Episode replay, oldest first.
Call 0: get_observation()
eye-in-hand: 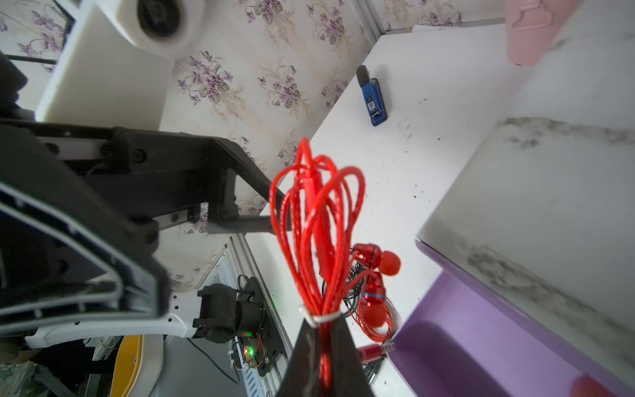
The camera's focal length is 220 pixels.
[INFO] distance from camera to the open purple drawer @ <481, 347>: 206mm
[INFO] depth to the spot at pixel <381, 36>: 663mm
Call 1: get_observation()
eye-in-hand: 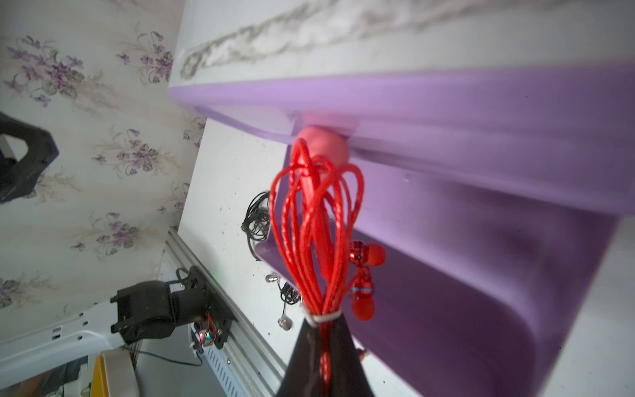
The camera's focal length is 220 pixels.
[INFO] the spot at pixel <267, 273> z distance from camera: 383mm
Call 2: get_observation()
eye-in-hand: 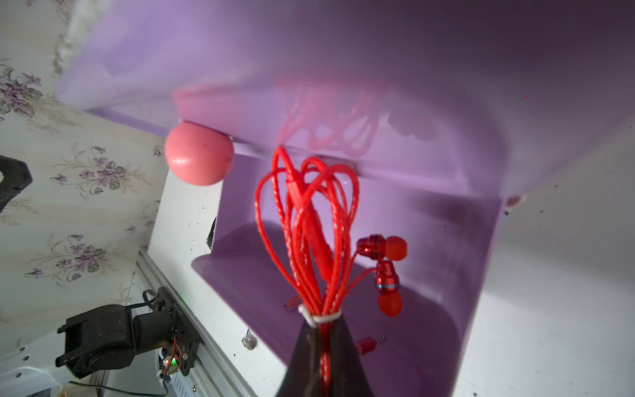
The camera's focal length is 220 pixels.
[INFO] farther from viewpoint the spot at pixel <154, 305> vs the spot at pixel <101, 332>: The spot at pixel <154, 305>
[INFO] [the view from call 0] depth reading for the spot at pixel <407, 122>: 470mm
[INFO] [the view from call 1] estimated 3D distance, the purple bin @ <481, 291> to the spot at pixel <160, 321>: 470mm
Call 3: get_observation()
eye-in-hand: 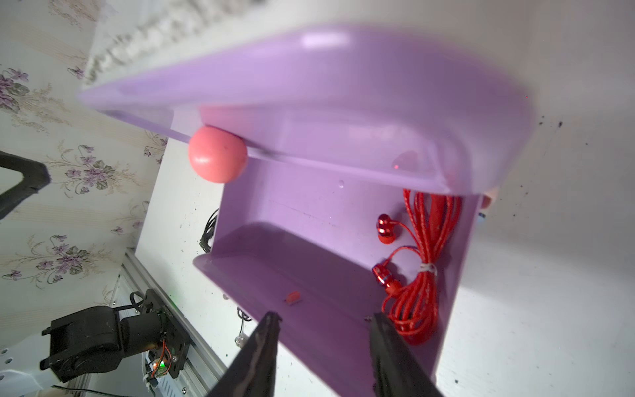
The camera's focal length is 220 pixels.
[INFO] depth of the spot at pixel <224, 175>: 92mm
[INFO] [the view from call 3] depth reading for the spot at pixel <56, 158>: 505mm
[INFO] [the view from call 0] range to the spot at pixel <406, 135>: 460mm
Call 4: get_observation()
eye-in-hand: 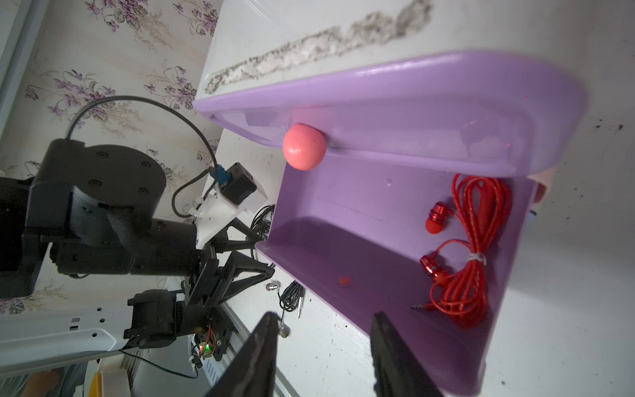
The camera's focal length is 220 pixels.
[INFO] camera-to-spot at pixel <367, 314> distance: 154mm
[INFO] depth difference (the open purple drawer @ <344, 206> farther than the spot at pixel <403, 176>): 34mm
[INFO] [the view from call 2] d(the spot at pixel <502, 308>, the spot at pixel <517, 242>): 47mm
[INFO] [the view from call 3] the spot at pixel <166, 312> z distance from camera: 443mm
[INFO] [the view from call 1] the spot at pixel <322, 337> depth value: 76mm
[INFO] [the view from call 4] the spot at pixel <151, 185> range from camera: 186mm
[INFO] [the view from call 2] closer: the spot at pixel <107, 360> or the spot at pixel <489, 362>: The spot at pixel <489, 362>
